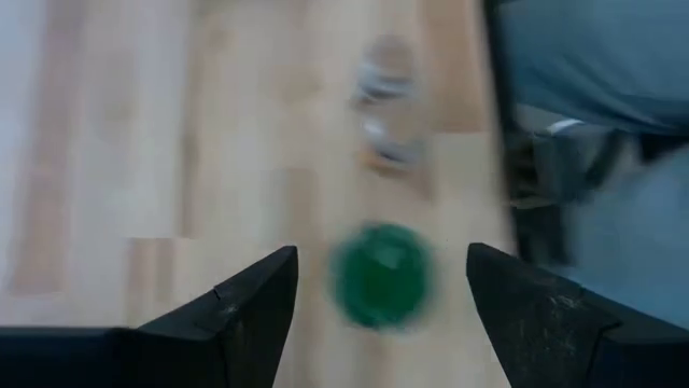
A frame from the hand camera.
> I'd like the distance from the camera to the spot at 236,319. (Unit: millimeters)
62
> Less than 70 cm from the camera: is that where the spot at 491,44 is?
yes
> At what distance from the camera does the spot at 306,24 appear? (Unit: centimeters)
28.1
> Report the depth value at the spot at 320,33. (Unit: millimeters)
280
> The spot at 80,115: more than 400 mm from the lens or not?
no
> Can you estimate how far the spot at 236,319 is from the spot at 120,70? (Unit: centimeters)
27.8
